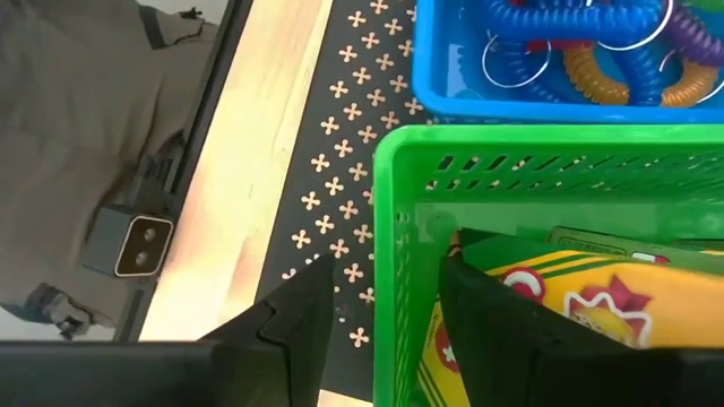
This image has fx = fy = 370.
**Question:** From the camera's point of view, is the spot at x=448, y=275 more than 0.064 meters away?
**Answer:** Yes.

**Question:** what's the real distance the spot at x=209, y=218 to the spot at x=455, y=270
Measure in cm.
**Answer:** 24 centimeters.

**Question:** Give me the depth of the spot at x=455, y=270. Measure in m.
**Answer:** 0.09 meters.

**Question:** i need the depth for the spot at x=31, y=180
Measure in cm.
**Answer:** 46 centimeters.

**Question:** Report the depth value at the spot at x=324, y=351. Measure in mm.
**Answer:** 90 millimeters.

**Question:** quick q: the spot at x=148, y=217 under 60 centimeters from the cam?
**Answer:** Yes.

